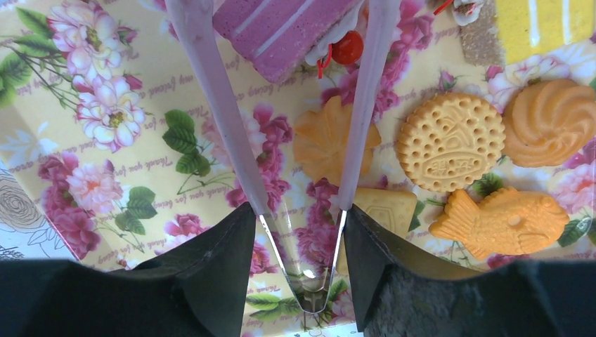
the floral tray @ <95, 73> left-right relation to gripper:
left
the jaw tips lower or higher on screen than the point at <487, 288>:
higher
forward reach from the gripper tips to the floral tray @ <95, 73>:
46 mm
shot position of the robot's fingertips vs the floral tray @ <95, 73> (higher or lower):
lower
